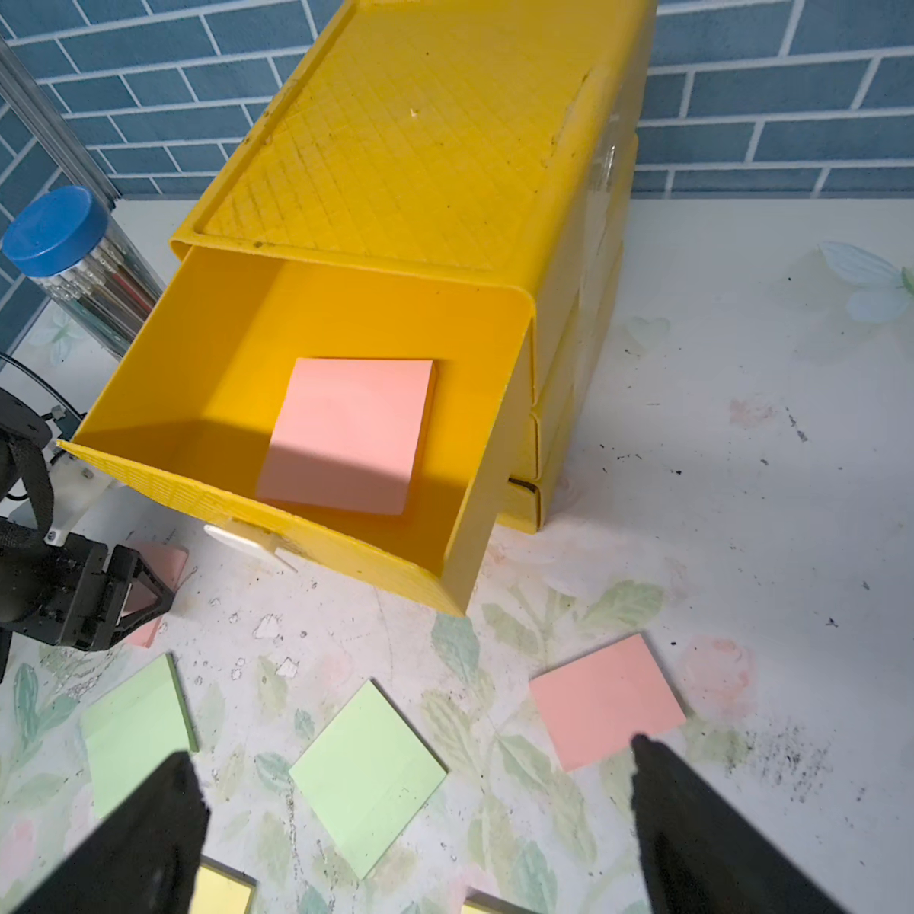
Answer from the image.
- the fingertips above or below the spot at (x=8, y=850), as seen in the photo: Above
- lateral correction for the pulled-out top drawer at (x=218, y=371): Left
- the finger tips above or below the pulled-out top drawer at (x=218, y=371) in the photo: Below
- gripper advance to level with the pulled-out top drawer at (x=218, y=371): 22.9 cm
